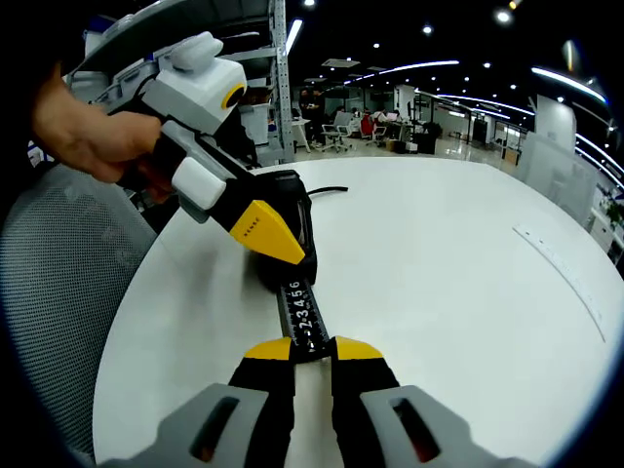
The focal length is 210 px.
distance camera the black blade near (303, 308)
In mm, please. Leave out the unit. 139
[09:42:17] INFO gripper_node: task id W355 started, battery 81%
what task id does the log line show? the task id in the log is W355.
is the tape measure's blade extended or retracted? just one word extended
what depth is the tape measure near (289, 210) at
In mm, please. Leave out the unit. 148
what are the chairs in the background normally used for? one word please sitting
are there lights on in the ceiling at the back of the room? yes, several of the ceiling lights are on.
